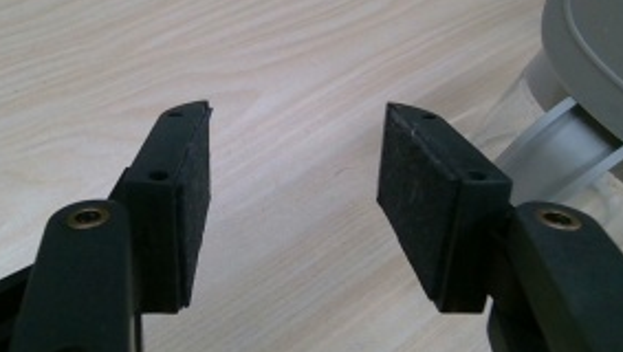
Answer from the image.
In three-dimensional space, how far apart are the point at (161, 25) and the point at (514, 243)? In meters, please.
0.229
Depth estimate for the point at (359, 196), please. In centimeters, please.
22.3
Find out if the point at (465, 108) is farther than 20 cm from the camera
Yes
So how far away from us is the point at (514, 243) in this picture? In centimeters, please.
7.8
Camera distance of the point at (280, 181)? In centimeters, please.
21.8
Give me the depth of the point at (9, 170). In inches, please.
7.6
